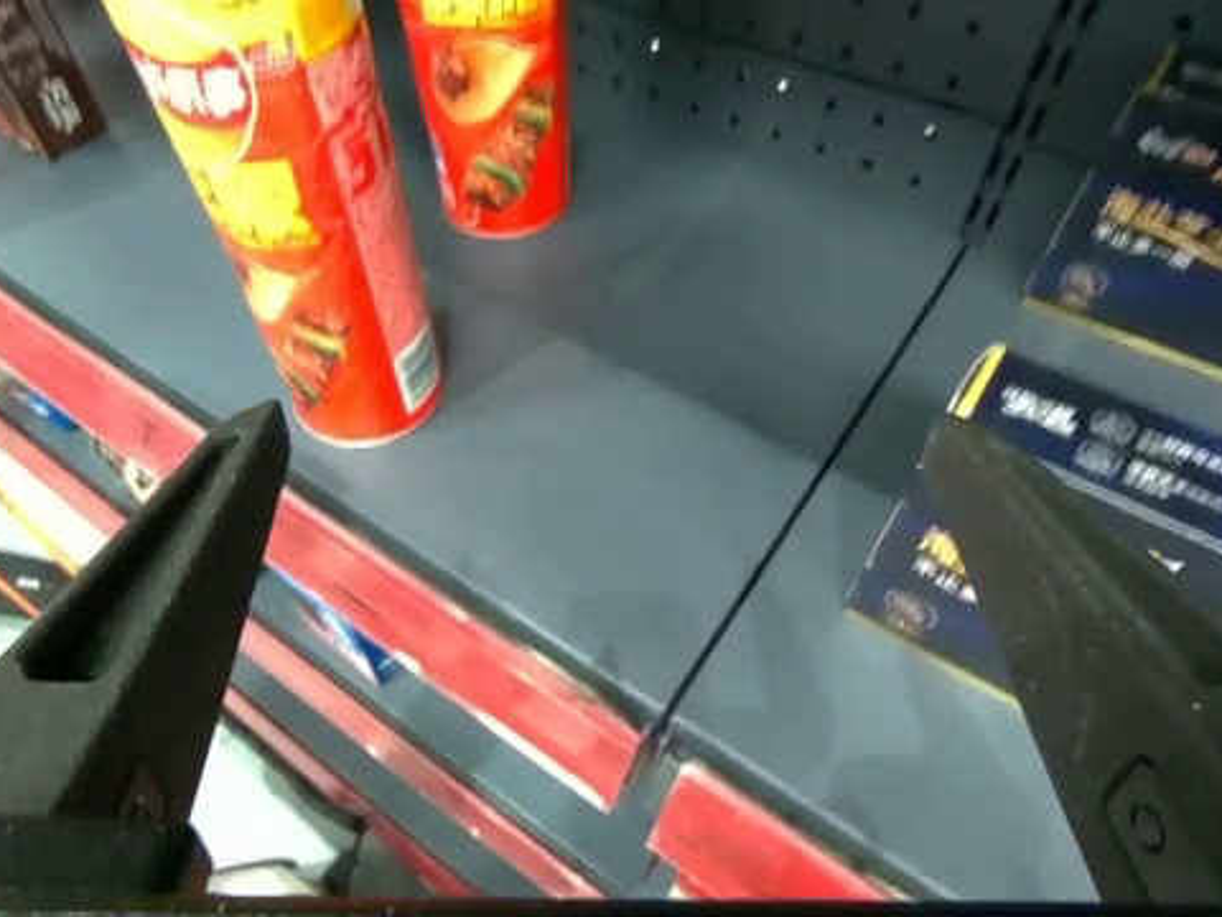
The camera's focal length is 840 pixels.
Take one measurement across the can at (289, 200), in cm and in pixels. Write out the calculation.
True size ≈ 6.1 cm
Endpoints: (220, 233), (393, 152)
Size in the image = √((393 - 220)² + (233 - 152)²) = 191 px
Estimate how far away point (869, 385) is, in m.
0.365
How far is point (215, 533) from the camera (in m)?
0.094
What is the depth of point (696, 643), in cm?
29.9
